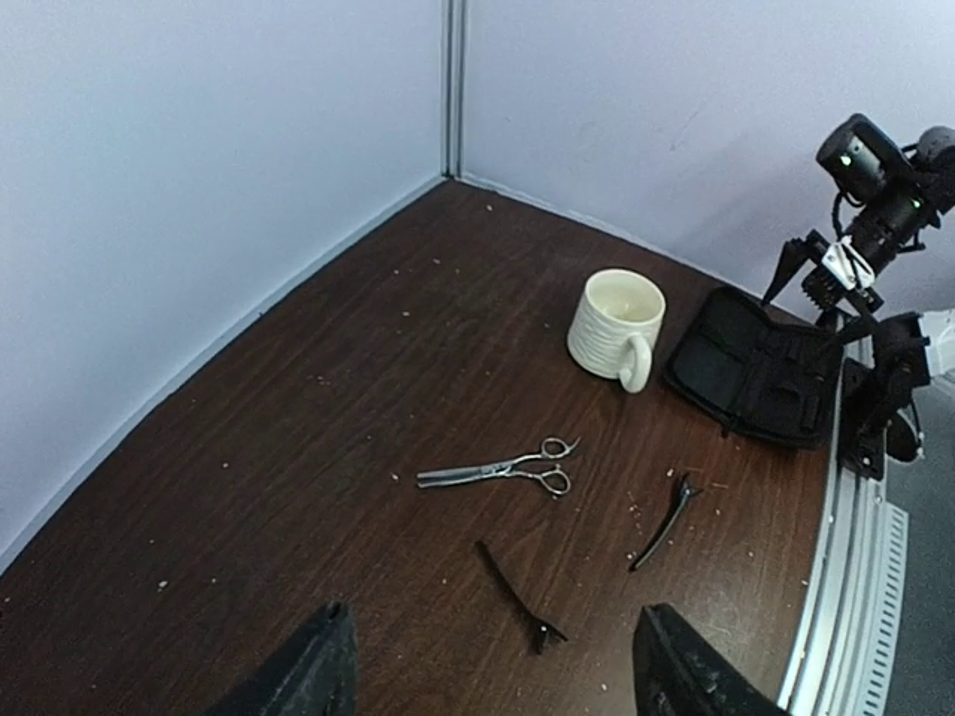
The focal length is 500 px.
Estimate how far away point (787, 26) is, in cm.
45.5
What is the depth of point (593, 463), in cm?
48.5
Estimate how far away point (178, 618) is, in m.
0.35
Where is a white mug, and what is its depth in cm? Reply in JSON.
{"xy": [615, 328], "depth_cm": 50.1}
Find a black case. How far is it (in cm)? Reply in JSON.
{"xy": [764, 373], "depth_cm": 55.9}
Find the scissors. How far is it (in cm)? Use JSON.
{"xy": [555, 448], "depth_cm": 49.6}
